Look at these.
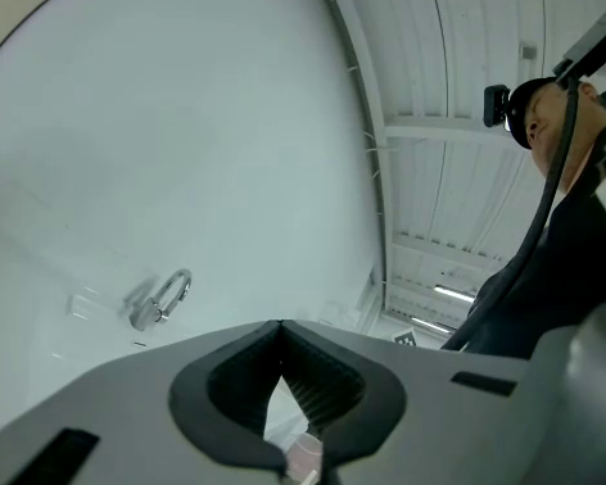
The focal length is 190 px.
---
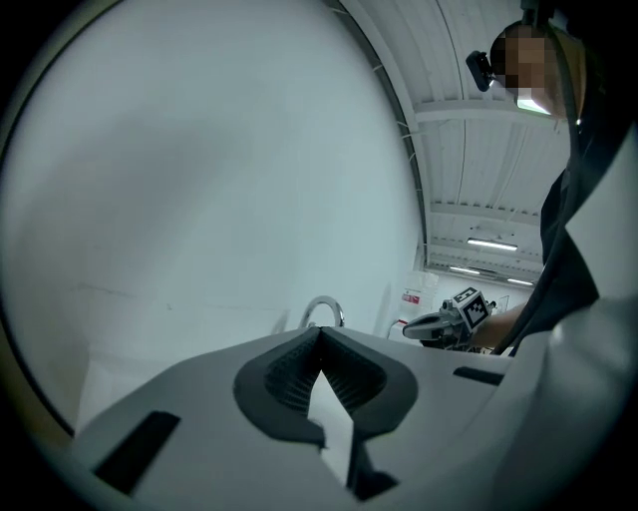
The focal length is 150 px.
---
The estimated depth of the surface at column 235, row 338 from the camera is 36 centimeters.
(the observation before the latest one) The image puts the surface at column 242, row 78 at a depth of 61 centimeters.
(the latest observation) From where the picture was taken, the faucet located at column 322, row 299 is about 42 centimeters away.
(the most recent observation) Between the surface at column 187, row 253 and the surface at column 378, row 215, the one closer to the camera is the surface at column 187, row 253.
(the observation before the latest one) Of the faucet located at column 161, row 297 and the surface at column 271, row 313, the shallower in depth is the faucet located at column 161, row 297.
